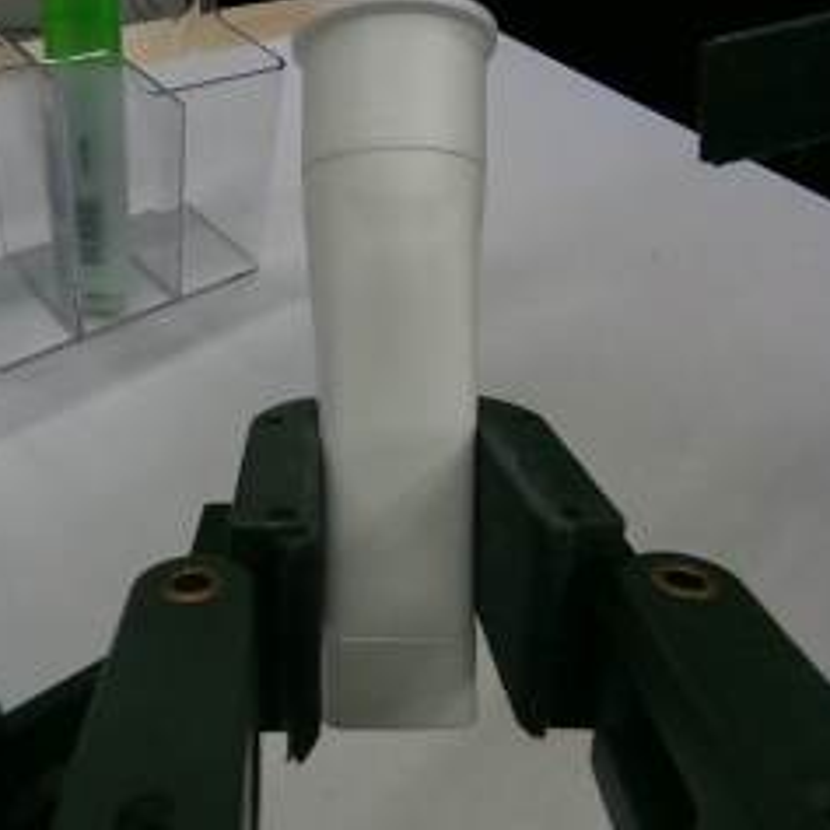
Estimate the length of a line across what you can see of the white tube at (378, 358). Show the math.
Physical span ≈ 1.8 cm
Endpoints: (316, 358), (474, 358)
Span in pixels = 474 - 316 = 158 px
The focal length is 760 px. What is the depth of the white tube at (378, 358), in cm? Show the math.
Distance from the camera = focal length × physical span / span in pixels = 760 × 1.8 / 158 = 8.7 cm
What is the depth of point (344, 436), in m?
0.09
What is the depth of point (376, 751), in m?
0.19
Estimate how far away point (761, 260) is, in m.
0.38
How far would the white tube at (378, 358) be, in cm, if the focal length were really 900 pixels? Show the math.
Distance from the camera = focal length × physical span / span in pixels = 900 × 1.8 / 158 = 10.3 cm
